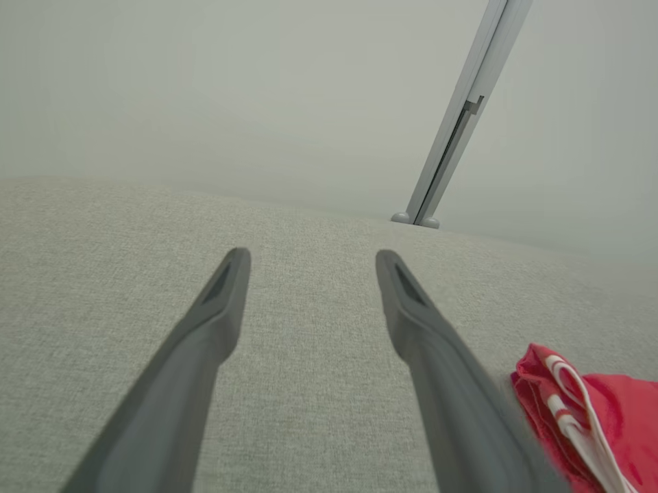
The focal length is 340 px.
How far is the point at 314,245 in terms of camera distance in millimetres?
342

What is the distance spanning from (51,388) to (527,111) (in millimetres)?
781

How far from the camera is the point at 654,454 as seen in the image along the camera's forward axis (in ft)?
0.609

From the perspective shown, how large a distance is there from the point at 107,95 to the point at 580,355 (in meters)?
0.796

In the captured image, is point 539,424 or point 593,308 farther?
point 593,308

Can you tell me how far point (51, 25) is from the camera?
0.536m

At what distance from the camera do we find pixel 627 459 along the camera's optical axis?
0.585 feet

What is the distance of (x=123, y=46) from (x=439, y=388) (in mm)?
727

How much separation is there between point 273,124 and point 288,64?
111 millimetres

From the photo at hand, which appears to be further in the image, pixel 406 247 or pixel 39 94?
pixel 39 94

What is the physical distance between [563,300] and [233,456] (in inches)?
13.54

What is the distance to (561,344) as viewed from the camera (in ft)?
0.931

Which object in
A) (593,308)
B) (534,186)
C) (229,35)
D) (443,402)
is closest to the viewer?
(443,402)

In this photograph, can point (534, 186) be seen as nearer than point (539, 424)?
No

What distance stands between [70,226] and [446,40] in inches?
24.19

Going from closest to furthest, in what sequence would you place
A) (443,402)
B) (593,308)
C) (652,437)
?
(443,402)
(652,437)
(593,308)

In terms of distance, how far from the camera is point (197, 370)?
0.226 feet

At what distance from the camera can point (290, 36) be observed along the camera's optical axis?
0.556 metres

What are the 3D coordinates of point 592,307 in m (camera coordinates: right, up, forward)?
(0.275, -0.063, 0.348)

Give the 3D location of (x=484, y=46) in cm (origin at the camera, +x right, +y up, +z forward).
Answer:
(27.2, 35.0, 57.1)

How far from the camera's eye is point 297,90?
0.606 metres

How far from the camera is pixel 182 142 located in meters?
0.657

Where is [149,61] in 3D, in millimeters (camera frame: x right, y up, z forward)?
(-319, 329, 573)
